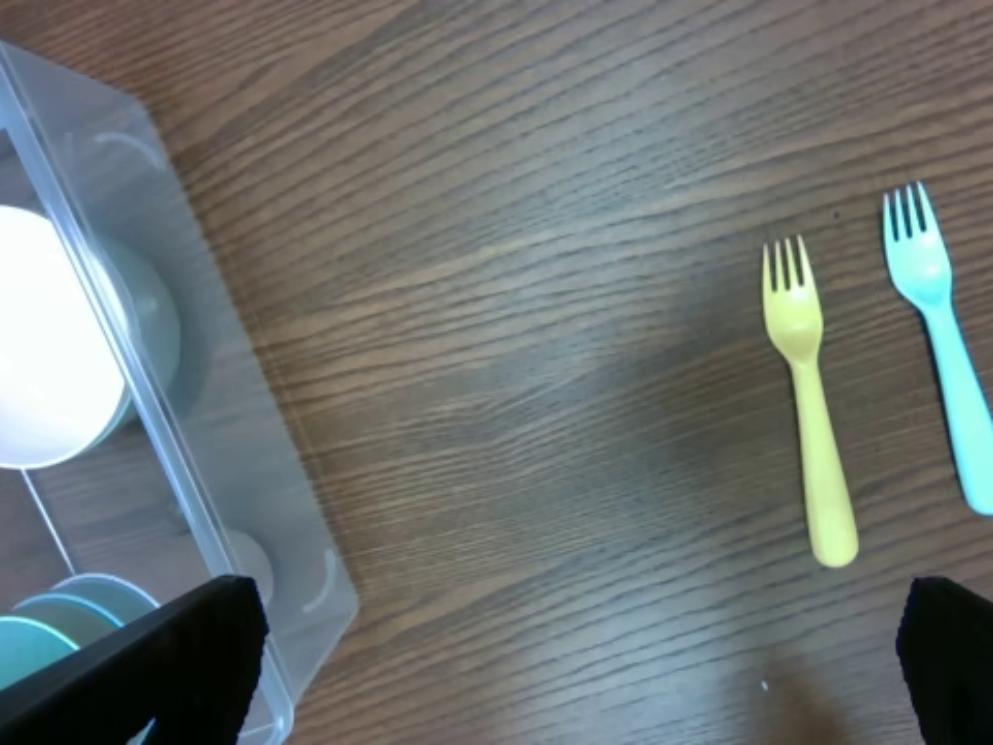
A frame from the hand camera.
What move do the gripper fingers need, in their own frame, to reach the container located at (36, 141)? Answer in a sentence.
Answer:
Go 19.7 cm left, 4.6 cm up and 18.3 cm forward.
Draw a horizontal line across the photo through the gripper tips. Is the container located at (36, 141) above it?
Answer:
Yes.
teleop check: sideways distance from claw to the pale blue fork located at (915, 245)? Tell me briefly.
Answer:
From here, 15.2 cm right.
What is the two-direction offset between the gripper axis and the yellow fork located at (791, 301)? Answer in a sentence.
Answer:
The in-plane displacement from the gripper axis to the yellow fork located at (791, 301) amounts to 10.0 cm right and 2.8 cm down.
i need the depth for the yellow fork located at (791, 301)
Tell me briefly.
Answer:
30.9 cm, roughly.
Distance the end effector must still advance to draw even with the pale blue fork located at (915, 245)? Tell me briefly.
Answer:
Around 22.3 cm to go.
